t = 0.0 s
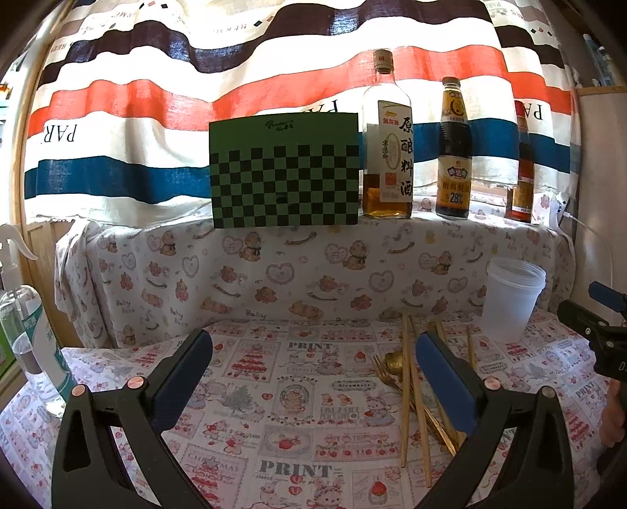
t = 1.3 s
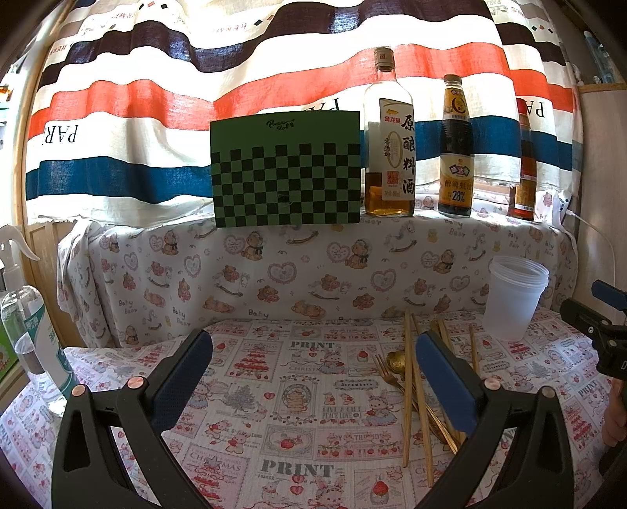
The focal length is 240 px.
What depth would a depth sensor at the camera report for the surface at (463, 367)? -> The depth at the surface at (463, 367) is 0.068 m.
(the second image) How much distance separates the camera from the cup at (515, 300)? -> The range from the camera to the cup at (515, 300) is 0.221 m.
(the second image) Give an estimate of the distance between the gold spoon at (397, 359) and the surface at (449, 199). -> As the crow flies, the gold spoon at (397, 359) to the surface at (449, 199) is 0.254 m.
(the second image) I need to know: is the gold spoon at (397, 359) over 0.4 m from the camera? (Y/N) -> N
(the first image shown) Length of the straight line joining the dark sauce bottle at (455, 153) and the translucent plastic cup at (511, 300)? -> The direct distance between the dark sauce bottle at (455, 153) and the translucent plastic cup at (511, 300) works out to 0.230 m.
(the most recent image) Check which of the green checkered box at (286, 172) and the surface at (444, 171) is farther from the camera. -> Of the green checkered box at (286, 172) and the surface at (444, 171), the one farther from the camera is the surface at (444, 171).
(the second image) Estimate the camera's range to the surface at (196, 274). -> From the lens, the surface at (196, 274) is about 0.310 m away.
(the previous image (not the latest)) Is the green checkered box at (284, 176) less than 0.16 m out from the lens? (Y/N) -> N
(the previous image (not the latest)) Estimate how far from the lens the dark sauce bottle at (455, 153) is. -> The z-distance from the camera to the dark sauce bottle at (455, 153) is 0.297 m.
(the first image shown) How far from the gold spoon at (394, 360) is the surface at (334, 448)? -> As the crow flies, the surface at (334, 448) to the gold spoon at (394, 360) is 0.123 m.
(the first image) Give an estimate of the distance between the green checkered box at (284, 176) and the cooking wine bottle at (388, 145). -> Measured point to point, the green checkered box at (284, 176) and the cooking wine bottle at (388, 145) are 0.140 m apart.
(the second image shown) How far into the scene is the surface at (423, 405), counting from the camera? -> In camera coordinates, the surface at (423, 405) has a depth of 0.178 m.
